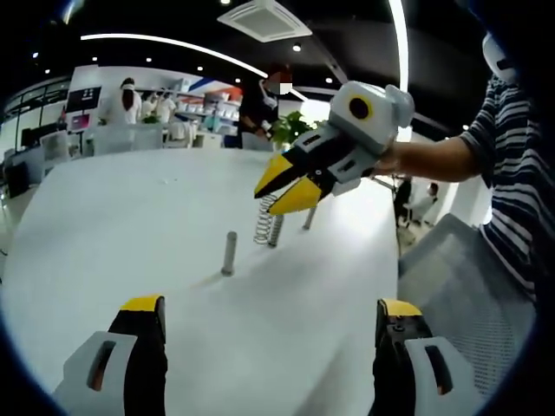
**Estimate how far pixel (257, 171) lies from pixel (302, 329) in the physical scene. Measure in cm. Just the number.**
70.4

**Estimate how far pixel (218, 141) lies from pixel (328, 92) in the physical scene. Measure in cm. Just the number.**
358.2

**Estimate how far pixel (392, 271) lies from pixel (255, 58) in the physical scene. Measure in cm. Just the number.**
517.1

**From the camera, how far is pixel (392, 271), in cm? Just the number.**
29.8

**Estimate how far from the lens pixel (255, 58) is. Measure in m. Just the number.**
3.386

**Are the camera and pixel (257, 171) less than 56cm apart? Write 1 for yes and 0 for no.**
0

